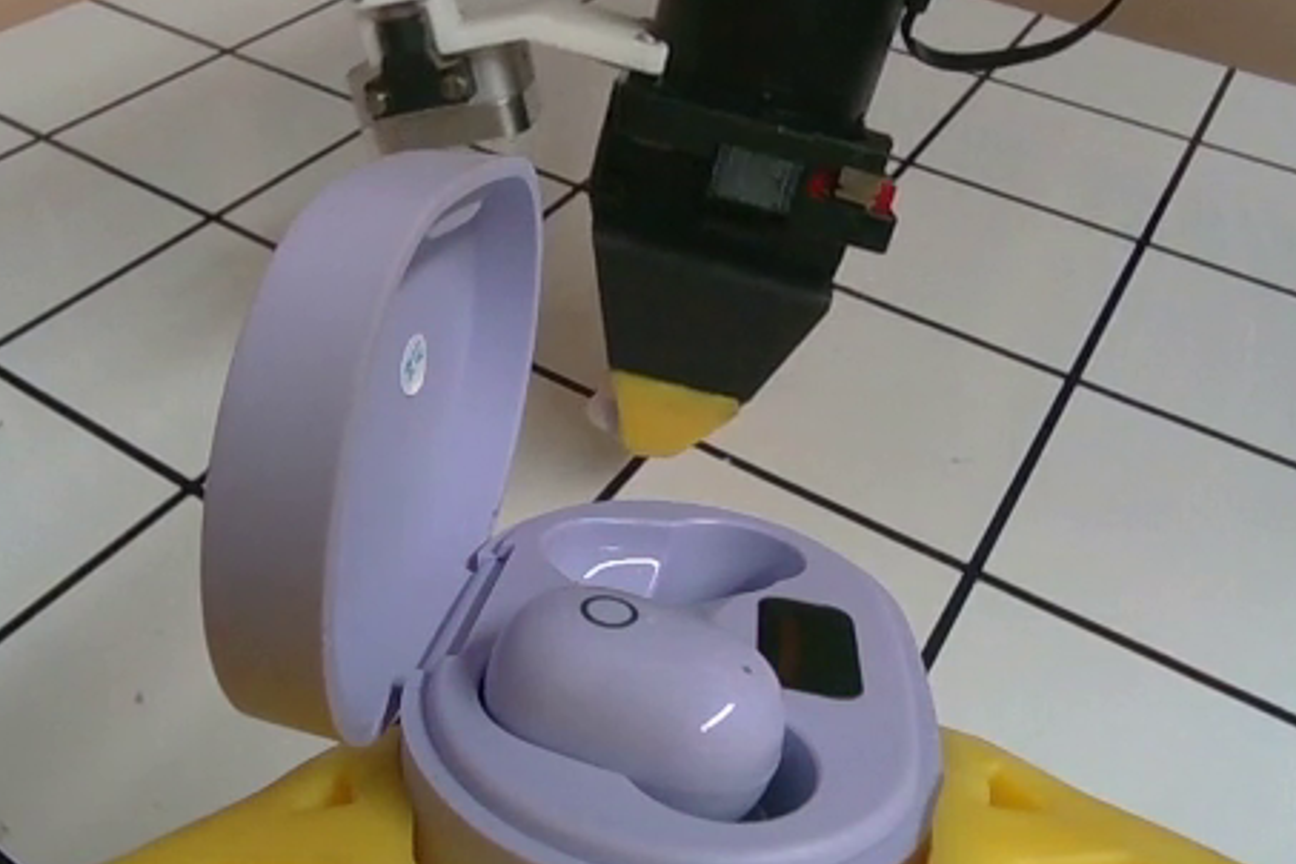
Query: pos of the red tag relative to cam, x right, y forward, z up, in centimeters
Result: (5.4, 24.8, 4.3)
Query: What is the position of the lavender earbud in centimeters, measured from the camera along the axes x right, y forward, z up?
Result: (0.0, 7.5, -2.0)
